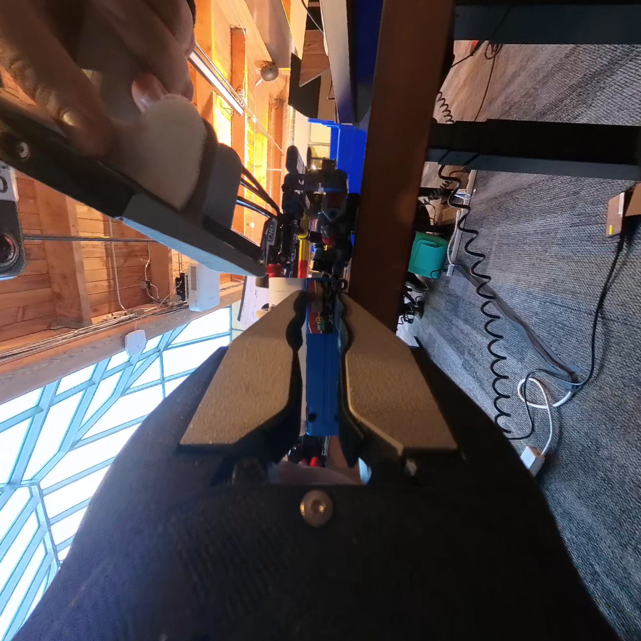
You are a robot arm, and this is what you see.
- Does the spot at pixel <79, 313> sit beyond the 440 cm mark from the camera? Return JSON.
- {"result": false}
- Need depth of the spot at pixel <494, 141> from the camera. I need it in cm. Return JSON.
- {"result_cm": 41.6}
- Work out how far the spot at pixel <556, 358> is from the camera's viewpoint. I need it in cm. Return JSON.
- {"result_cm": 86.9}
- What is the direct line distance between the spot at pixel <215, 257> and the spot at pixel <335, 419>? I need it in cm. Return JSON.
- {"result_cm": 11.8}
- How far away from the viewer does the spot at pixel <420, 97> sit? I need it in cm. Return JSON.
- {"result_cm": 13.4}
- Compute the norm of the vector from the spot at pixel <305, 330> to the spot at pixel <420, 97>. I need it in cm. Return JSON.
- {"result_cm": 13.5}
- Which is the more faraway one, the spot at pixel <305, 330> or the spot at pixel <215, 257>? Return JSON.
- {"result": "spot at pixel <305, 330>"}
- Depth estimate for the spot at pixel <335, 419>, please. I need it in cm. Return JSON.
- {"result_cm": 17.0}
